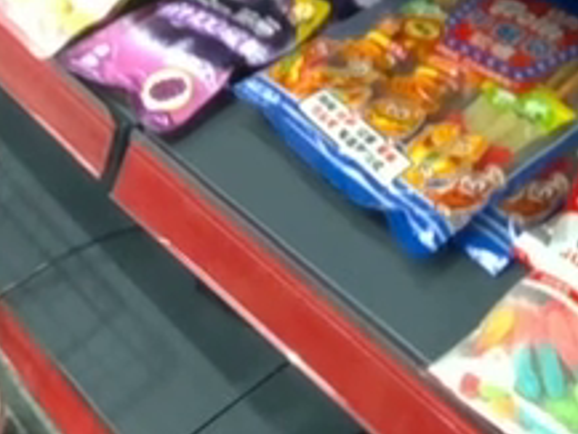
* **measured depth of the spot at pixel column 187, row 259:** 0.515 metres
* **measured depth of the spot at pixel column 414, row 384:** 0.425 metres
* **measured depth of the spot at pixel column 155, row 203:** 0.529 metres
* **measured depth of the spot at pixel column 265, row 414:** 0.876 metres
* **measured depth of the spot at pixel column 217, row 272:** 0.502 metres
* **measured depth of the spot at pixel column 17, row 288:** 0.976 metres
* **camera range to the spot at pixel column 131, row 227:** 1.021 metres
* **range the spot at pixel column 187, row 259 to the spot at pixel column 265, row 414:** 0.400 metres
